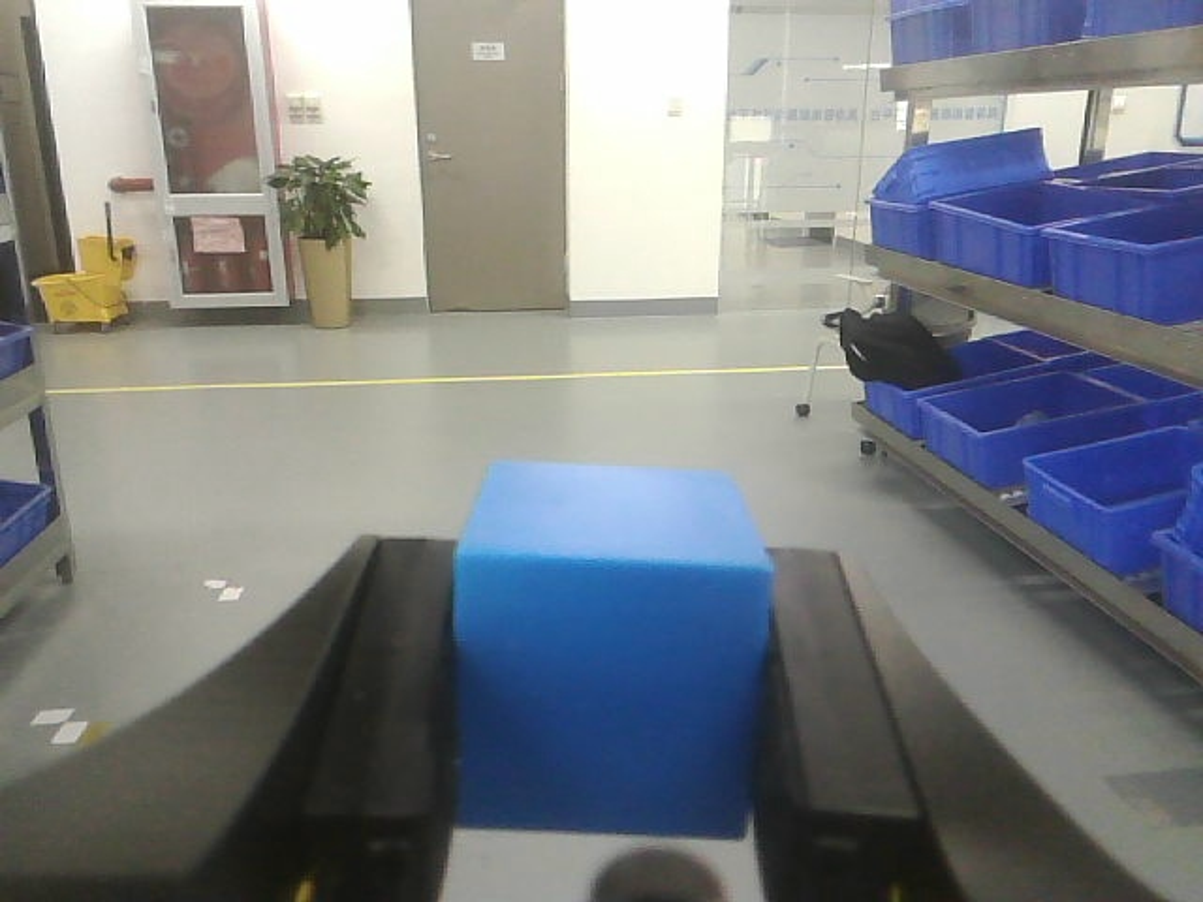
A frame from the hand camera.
Before I do anything, I need to know how wide the blue block seen at (615, 583) is.
(A) 0.3 cm
(B) 0.6 cm
(C) 3.1 cm
(D) 1.4 cm
Answer: C
Find the depth of the blue block seen at (615, 583).
(A) 9.2 cm
(B) 15.4 cm
(C) 25.9 cm
Answer: A
i need the depth for the blue bin seen at (1138, 474)
(A) 207.6 cm
(B) 335.0 cm
Answer: A
